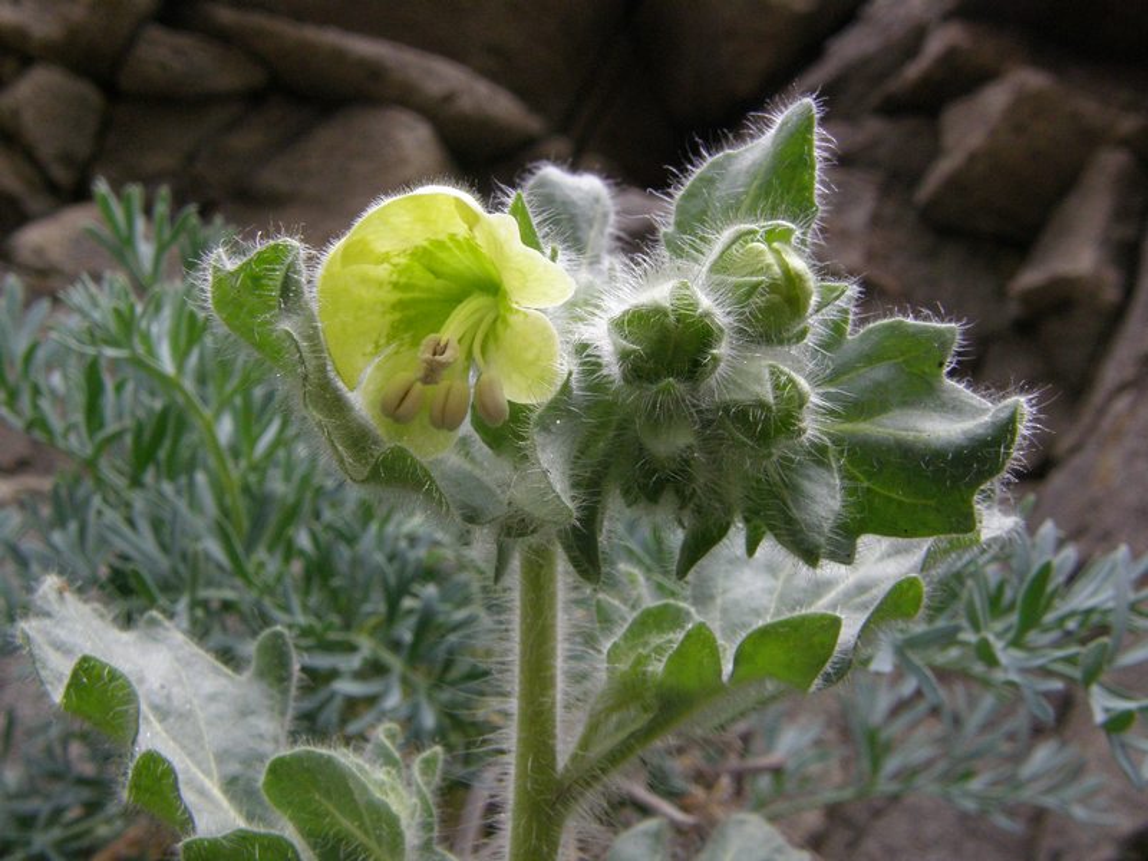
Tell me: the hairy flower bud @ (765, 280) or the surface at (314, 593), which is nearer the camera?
hairy flower bud @ (765, 280)
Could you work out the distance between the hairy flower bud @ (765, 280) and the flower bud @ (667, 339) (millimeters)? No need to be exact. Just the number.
12
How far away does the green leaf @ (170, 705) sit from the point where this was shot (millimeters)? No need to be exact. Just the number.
192
